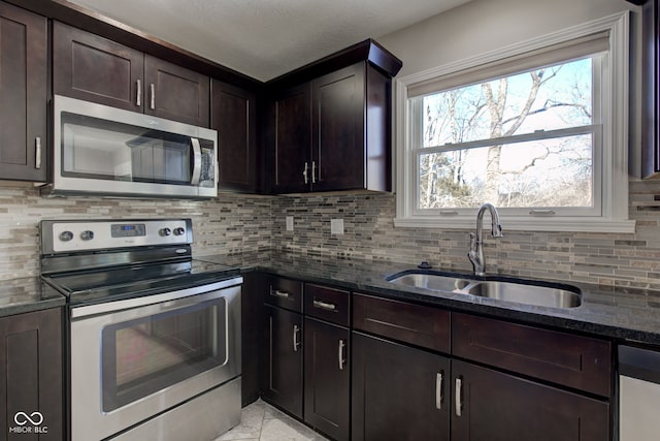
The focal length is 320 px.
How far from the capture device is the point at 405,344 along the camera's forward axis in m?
1.43

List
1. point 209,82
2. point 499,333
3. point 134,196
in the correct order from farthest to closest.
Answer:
point 209,82 → point 134,196 → point 499,333

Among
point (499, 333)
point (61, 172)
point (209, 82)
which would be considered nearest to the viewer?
point (499, 333)

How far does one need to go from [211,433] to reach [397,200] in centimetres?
176

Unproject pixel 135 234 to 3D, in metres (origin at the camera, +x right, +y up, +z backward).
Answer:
(-1.19, -0.09, -1.95)

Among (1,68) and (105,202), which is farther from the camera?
(105,202)

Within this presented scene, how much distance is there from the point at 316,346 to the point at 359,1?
198cm

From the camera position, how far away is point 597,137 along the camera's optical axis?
1530mm

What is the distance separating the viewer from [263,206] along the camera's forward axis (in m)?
2.85

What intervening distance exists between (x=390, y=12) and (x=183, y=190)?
164cm

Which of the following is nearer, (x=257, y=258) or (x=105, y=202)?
(x=105, y=202)

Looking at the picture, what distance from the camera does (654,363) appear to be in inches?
35.9

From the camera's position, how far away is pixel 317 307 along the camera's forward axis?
1767mm

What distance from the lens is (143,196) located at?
1718 mm

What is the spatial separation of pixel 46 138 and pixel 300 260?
1.53 metres

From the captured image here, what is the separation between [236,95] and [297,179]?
74cm

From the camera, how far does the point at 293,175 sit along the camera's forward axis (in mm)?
2264

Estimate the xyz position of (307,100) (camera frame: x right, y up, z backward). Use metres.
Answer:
(-0.15, 0.81, -2.16)

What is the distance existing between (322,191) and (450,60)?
3.69 feet

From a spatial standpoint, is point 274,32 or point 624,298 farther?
point 274,32

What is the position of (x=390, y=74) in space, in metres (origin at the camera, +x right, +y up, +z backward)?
(0.40, 0.96, -2.10)

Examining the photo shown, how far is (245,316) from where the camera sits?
2016 millimetres

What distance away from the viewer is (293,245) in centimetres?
276
